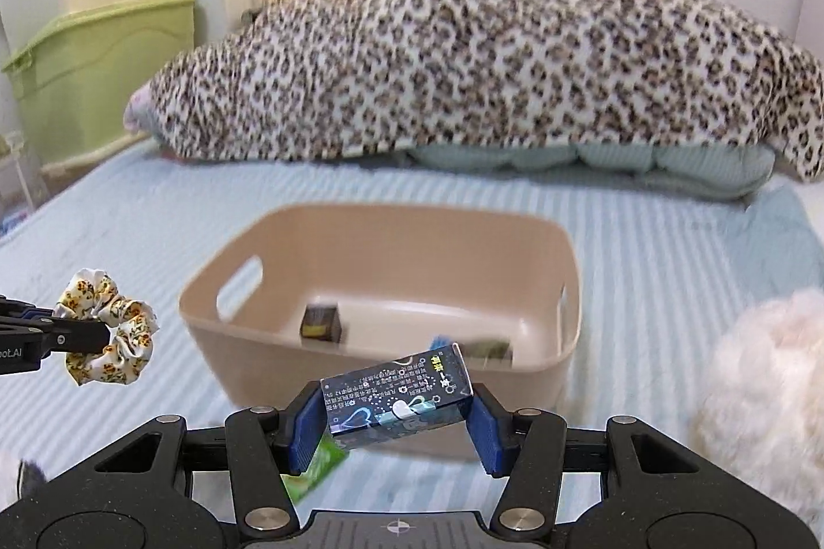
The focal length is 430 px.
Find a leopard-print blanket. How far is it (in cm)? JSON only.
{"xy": [484, 46], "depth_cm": 58.7}
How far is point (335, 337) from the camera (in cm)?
41.1
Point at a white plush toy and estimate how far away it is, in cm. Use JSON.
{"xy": [767, 356], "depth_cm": 21.1}
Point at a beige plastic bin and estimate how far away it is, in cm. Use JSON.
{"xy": [407, 275], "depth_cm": 44.7}
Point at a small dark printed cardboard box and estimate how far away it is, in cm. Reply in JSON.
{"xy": [401, 398], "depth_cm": 12.6}
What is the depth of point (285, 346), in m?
0.258
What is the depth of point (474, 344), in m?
0.332
